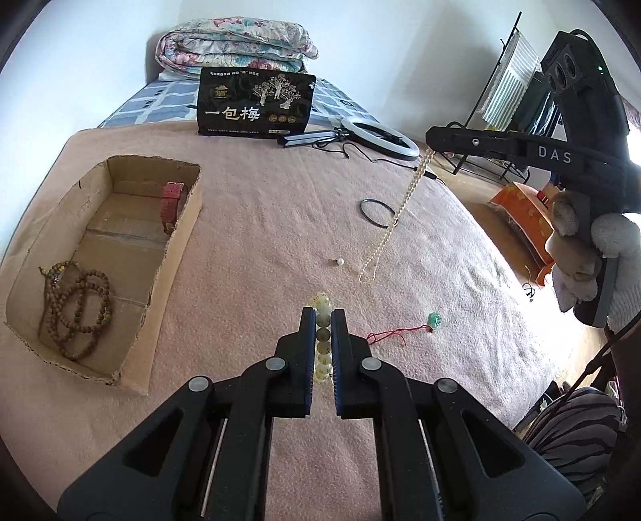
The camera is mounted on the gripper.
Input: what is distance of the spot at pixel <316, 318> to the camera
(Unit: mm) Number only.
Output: 118
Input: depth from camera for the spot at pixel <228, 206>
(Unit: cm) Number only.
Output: 31.8
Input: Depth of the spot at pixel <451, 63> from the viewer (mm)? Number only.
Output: 1410
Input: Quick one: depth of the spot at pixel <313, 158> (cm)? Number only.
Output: 47.4
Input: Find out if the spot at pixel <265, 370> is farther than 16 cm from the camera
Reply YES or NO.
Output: NO
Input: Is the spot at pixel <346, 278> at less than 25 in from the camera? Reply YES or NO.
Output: YES
